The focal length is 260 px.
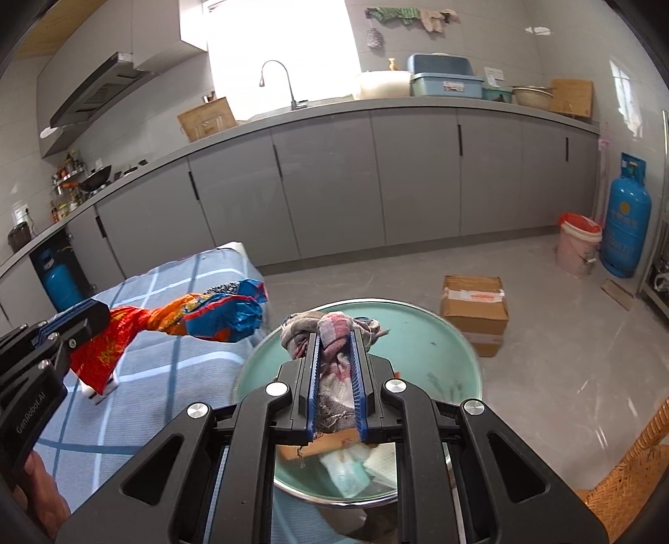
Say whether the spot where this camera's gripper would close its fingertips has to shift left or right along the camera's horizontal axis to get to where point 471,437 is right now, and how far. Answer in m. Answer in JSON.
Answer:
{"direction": "right", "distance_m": 0.036}

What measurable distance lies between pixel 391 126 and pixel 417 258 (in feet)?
2.135

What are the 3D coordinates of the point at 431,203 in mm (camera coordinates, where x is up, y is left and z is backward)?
(334, -472, -1121)

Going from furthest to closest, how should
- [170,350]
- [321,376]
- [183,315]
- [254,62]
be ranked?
[254,62] → [170,350] → [183,315] → [321,376]

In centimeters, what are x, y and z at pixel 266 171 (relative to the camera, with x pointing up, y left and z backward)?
(44.8, 28.3, -104.1)

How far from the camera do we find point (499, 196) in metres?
1.081

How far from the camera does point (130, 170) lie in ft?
3.766

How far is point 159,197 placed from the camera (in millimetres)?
1073

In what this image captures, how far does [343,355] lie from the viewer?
0.112 meters

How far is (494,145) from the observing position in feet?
3.090

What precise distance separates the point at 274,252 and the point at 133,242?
2.966 feet

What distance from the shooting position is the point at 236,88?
124.5cm

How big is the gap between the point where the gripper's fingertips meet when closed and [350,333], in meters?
0.017

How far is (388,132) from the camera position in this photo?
3.122 ft

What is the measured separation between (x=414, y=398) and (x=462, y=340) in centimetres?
17.2

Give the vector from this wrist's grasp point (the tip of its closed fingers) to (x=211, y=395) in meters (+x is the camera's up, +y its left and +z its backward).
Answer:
(-0.073, 0.110, -0.070)

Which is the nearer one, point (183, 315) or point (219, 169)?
point (183, 315)

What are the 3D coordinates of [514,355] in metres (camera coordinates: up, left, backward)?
(-0.271, -0.613, -0.670)

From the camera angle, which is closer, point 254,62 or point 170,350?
point 170,350

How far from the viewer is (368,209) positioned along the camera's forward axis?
3.756ft

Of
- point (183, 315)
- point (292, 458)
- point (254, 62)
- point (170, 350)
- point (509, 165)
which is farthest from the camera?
point (254, 62)

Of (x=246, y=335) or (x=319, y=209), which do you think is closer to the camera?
(x=246, y=335)

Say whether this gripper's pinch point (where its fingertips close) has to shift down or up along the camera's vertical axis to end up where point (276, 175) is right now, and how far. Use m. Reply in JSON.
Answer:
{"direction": "up", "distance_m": 0.470}

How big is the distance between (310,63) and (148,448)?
176.3cm

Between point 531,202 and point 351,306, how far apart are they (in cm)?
142.4

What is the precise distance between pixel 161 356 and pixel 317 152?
0.981 metres

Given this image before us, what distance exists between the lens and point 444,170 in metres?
1.031
